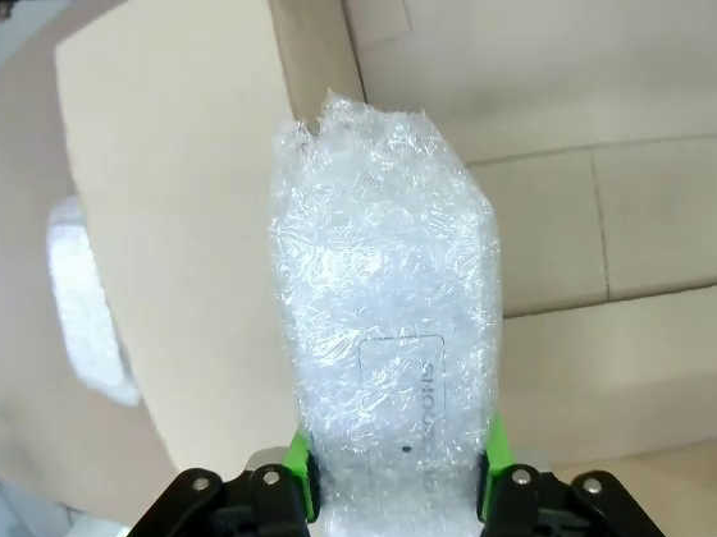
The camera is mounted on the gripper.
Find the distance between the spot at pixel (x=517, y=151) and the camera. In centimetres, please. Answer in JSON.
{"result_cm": 25.0}
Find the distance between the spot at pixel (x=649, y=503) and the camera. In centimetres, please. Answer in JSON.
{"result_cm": 23.0}
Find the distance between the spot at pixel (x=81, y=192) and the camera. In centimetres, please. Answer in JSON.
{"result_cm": 19.9}
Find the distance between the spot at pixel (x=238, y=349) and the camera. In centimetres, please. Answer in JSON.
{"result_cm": 20.4}
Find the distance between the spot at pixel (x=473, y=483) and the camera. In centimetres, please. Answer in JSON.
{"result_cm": 11.5}
